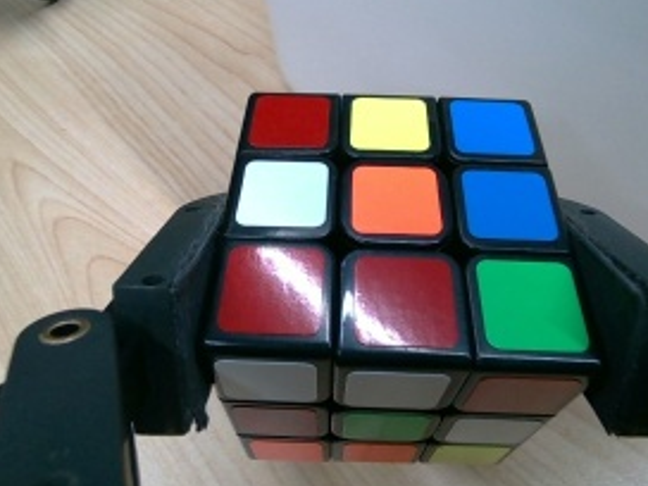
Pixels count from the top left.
What width must the gripper clear to close on the multicoloured puzzle cube seen at [401, 351]? Answer in meters. No need to be exact.
0.06 m.
